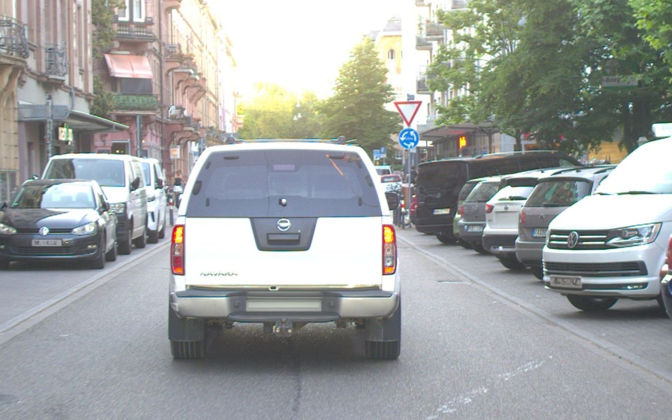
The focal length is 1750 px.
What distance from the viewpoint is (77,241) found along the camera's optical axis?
89.6 ft

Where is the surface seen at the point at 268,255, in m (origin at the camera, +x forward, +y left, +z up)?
(12.97, 0.51, -0.33)

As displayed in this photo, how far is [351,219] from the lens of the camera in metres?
12.9

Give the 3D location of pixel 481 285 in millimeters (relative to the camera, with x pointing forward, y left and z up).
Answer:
(24798, -2065, -1059)

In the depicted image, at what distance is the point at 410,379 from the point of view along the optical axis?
13.0 m

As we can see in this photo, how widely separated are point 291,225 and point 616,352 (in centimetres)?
374

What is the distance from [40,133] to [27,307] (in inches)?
1032

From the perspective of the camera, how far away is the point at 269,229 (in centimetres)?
1301

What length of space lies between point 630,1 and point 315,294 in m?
30.7

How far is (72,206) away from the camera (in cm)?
2823

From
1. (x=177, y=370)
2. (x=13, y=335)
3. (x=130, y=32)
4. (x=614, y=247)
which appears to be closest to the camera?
(x=177, y=370)

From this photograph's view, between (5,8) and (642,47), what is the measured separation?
15.6 meters

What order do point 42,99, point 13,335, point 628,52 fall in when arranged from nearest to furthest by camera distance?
point 13,335
point 628,52
point 42,99

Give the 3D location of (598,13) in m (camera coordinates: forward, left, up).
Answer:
(43.72, -6.56, 4.88)

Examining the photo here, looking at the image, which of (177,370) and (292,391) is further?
(177,370)

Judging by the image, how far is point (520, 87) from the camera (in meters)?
47.1

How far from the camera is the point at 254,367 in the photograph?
45.1 feet

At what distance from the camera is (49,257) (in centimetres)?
2748

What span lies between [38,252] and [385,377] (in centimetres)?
1521

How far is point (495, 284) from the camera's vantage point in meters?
25.1

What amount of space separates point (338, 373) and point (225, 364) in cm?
107

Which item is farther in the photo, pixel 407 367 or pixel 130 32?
pixel 130 32

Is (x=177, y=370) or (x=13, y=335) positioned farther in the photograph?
(x=13, y=335)
